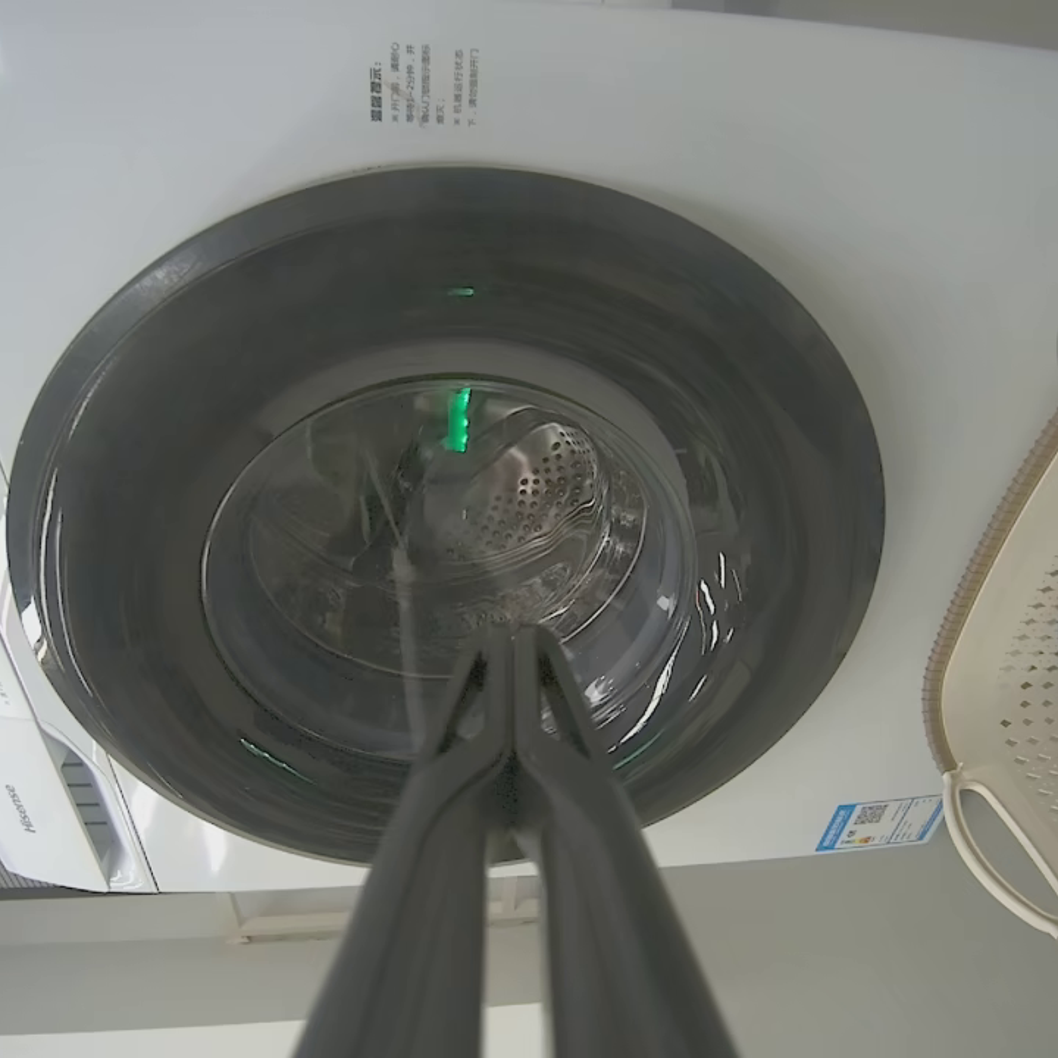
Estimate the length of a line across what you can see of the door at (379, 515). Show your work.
Actual size ≈ 43.7 cm
Edge pixels: (13, 569), (874, 444)
Apparent size = √((874 − 13)² + (569 − 444)²) = 870 px
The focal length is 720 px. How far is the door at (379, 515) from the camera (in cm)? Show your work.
Depth = focal length × actual size ÷ apparent size = 720 × 43.7 ÷ 870 = 36.2 cm
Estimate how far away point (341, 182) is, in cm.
28.0
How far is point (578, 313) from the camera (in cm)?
32.7
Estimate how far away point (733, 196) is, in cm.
33.9
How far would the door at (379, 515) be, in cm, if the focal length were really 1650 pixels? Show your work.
Depth = focal length × actual size ÷ apparent size = 1650 × 43.7 ÷ 870 = 82.9 cm
